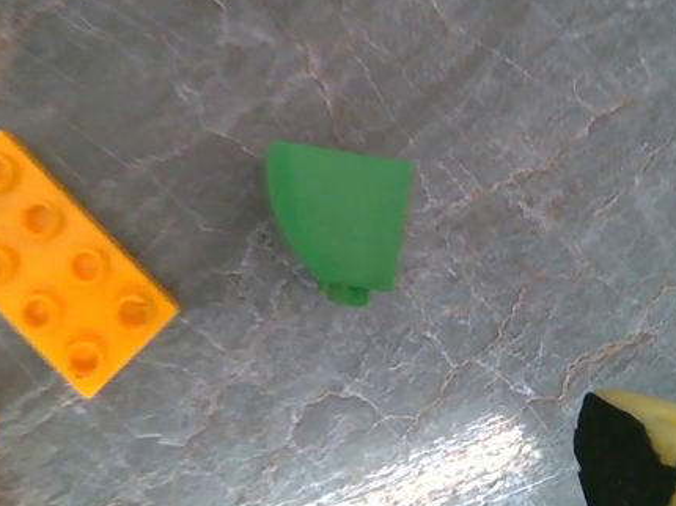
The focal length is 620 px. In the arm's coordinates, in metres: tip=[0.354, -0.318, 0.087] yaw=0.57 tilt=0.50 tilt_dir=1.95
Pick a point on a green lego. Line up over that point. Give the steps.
Green lego: at (340, 203)
Where the gripper would land: (244, 337)
Error right in the picture ≈ 0.019 m
Error up in the picture ≈ 0.034 m
Picture right, in the arm's axes = (cos(yaw), sin(yaw)) = (cos(0.57), sin(0.57)) = (0.842, 0.540)
Picture up, in the arm's axes = (-sin(yaw), cos(yaw)) = (-0.540, 0.842)
Move = error right × picture right + error up × picture up = 0.019 × (0.842, 0.540) + 0.034 × (-0.540, 0.842) = (-0.002, 0.039) m
Target = tip + move = (0.354, -0.318) + (-0.002, 0.039) = (0.352, -0.279) m
Length of the move = √((-0.002)² + 0.039²) = 0.039 m
Lined up before the move (within 0.02 m)? 0.039 ≥ 0.02, so no
